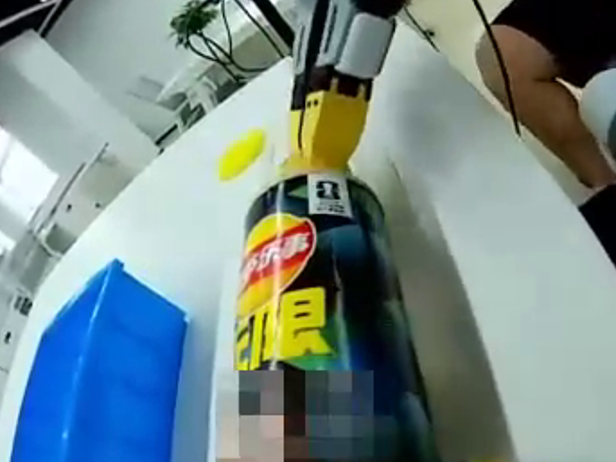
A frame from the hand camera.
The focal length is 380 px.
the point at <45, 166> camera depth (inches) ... 150
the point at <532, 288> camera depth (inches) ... 5
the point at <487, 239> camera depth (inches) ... 6
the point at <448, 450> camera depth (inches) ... 5
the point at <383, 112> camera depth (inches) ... 12
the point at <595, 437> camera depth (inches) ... 3
